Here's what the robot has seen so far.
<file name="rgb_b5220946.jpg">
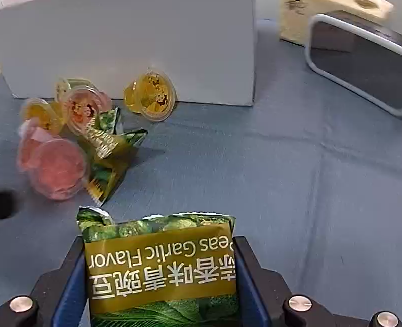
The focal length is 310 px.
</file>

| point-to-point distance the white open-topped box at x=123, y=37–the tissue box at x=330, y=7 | 240 mm. |
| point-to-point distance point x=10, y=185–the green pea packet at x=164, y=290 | 200 mm. |
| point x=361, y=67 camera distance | 274 mm. |
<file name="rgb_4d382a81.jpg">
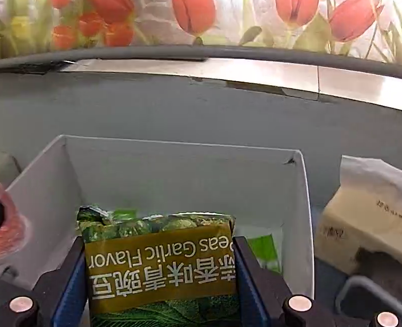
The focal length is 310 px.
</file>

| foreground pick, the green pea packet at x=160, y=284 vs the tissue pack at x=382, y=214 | The green pea packet. |
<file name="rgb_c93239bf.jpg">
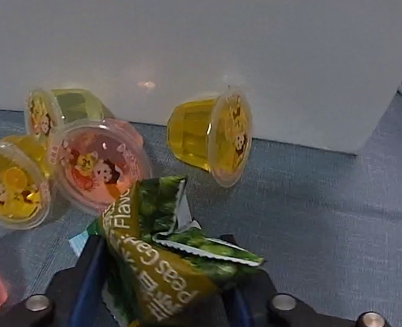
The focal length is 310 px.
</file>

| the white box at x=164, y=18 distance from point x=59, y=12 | 49 mm. |
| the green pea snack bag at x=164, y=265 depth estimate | 90 mm. |
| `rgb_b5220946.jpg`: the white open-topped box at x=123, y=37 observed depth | 252 mm. |
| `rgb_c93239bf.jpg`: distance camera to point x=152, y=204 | 111 mm. |
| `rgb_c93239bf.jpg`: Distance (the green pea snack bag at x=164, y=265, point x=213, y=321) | 44 mm. |
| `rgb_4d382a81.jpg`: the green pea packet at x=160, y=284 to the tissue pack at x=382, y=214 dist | 281 mm. |
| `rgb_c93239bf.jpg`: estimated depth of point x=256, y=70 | 139 mm. |
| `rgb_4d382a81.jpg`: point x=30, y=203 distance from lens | 307 mm. |
